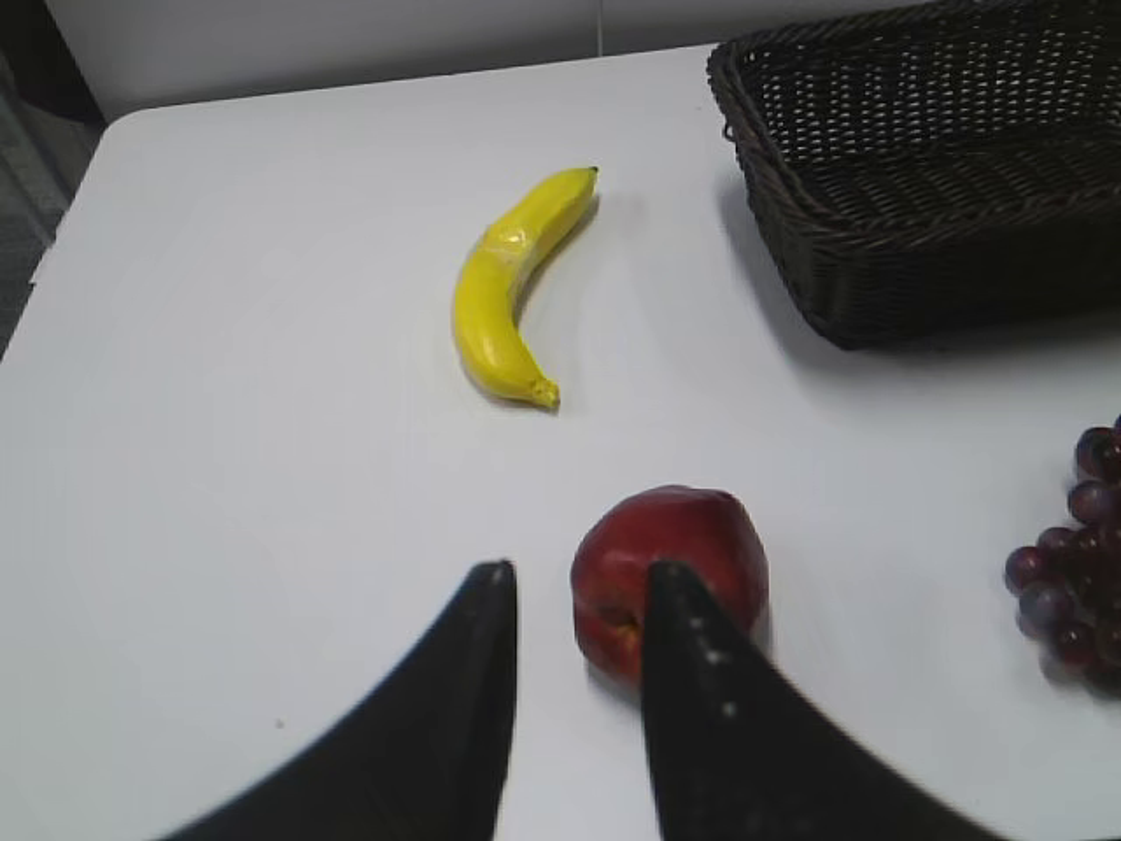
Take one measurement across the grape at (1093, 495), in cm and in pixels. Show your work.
True size ≈ 1.7 cm
Opposite edges: (1093, 480), (1093, 524)
Apparent size = 524 − 480 = 44 px
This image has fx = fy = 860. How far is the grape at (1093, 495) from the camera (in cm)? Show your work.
Depth = focal length × true size ÷ apparent size = 860 × 1.7 ÷ 44 = 33.2 cm
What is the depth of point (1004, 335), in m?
0.433
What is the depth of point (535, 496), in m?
0.393
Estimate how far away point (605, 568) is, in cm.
30.5
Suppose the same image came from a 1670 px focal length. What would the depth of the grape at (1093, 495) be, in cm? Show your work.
Depth = focal length × true size ÷ apparent size = 1670 × 1.7 ÷ 44 = 64.5 cm
